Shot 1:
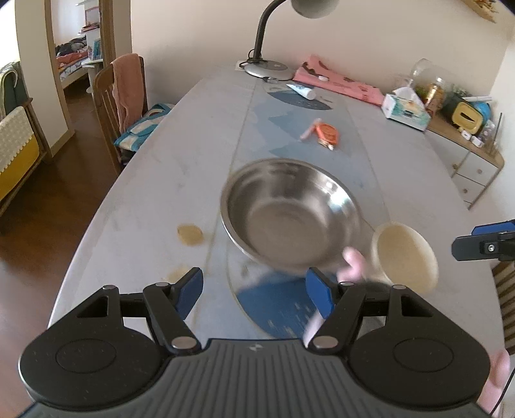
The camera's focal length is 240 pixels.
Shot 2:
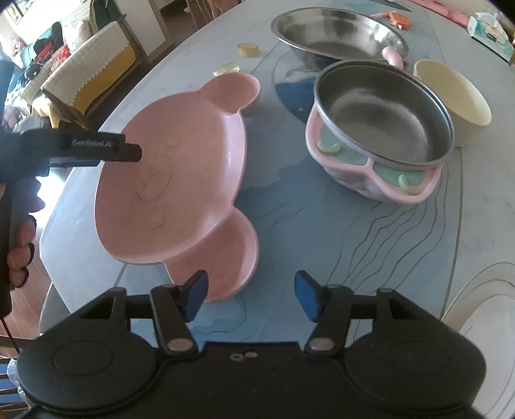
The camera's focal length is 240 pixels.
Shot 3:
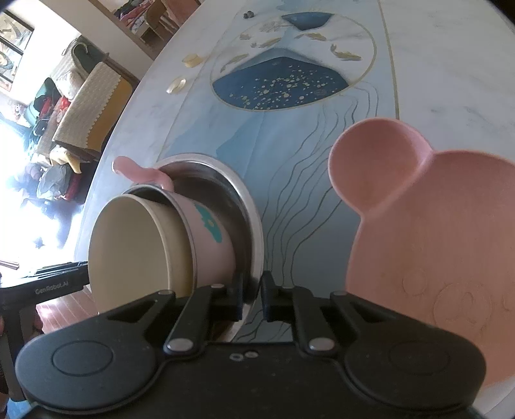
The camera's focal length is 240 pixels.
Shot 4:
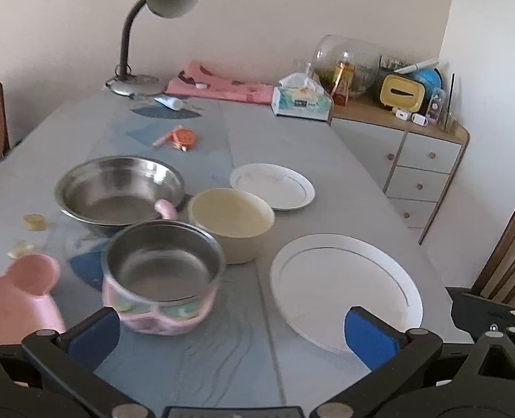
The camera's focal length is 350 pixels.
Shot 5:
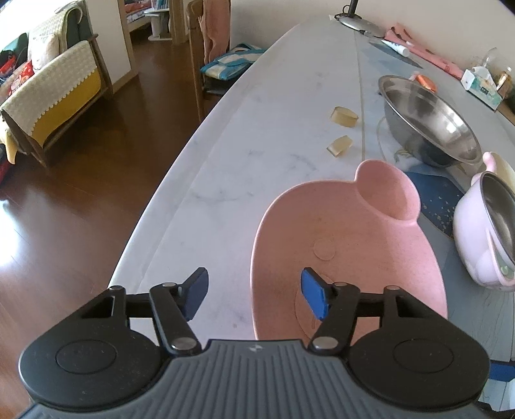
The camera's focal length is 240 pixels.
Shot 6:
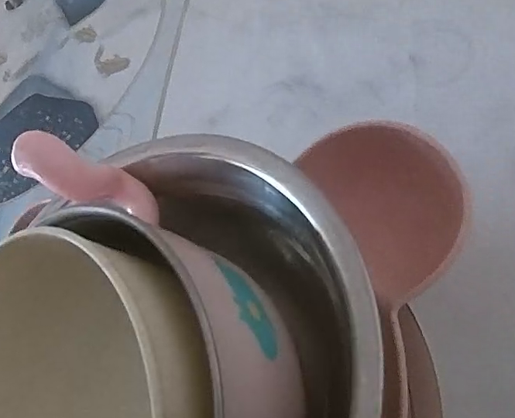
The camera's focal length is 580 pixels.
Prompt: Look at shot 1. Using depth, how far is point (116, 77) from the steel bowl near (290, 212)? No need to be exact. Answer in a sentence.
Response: The distance separating point (116, 77) and the steel bowl near (290, 212) is roughly 92 centimeters.

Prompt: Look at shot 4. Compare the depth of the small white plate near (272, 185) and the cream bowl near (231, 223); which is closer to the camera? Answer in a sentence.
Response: Comparing the small white plate near (272, 185) with the cream bowl near (231, 223), the nearer to the camera is the cream bowl.

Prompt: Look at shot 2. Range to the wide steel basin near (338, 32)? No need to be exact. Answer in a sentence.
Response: The camera sees the wide steel basin near (338, 32) at a depth of 27 centimeters.

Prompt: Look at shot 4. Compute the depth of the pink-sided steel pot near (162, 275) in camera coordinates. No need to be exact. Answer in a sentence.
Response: The pink-sided steel pot near (162, 275) sits 38 centimeters from the camera.

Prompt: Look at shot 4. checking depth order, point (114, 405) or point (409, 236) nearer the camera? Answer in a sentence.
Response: Of point (114, 405) and point (409, 236), the shallower in depth is point (114, 405).

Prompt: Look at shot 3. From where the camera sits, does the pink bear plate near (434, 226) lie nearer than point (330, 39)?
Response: yes

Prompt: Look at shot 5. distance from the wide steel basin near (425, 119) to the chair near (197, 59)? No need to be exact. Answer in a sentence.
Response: The Euclidean distance from the wide steel basin near (425, 119) to the chair near (197, 59) measures 80 centimeters.

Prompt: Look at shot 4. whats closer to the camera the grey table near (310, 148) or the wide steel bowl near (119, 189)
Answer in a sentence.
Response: The grey table near (310, 148) and the wide steel bowl near (119, 189) differ in depth, and the closer of them is the wide steel bowl.

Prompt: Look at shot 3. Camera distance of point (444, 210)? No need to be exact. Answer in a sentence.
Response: Point (444, 210) has a depth from the camera of 13 centimeters.

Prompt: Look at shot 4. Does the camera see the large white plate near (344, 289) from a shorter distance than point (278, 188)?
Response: yes

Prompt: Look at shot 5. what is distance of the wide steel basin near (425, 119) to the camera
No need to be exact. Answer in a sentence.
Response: From the lens, the wide steel basin near (425, 119) is about 31 centimeters away.

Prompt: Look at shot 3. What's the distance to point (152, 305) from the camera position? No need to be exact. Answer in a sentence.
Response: Point (152, 305) sits 8 centimeters from the camera.

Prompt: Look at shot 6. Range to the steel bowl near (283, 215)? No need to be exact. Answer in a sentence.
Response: The photo places the steel bowl near (283, 215) at a depth of 16 centimeters.

